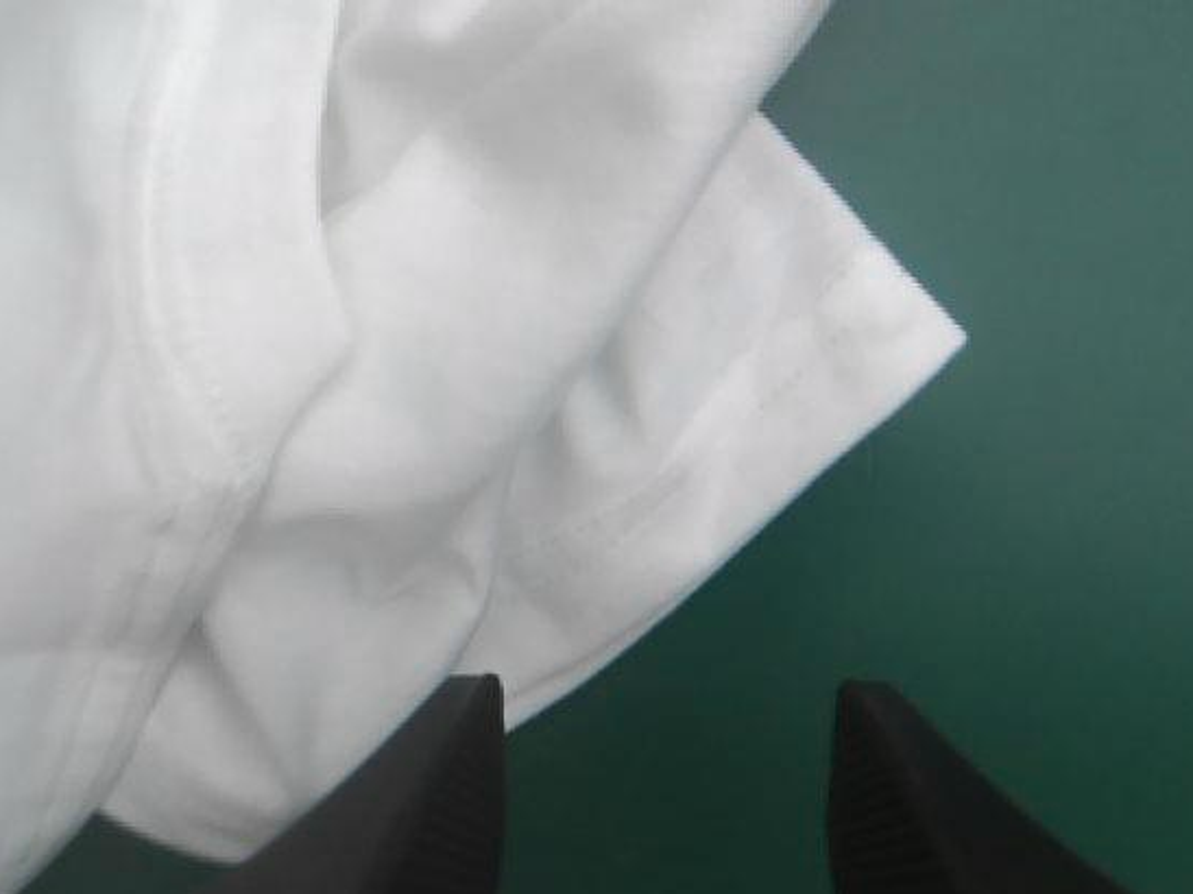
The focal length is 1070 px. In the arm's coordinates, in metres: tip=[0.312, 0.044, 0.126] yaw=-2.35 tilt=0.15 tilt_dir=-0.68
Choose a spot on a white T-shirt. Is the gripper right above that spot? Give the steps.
White T-shirt: at (408, 332)
Spot straight below the gripper: (669, 619)
Offset right in the image ≈ -0.039 m
Offset up in the image ≈ 0.043 m
Image right, in the arm's axes = (cos(yaw), sin(yaw)) = (cos(-2.35), sin(-2.35)) = (-0.703, -0.711)
Image up, in the arm's axes = (-sin(yaw), cos(yaw)) = (0.711, -0.703)
Move = offset right * image right + offset up * image up = -0.039 * (-0.703, -0.711) + 0.043 * (0.711, -0.703) = (0.058, -0.002) m
Goal = tip + move = (0.312, 0.044) + (0.058, -0.002) = (0.370, 0.042) m
Distance to move = sqrt(0.058^2 + (-0.002)^2) = 0.058 m
Lined up (within 0.02 m)? 0.058 >= 0.02, so no
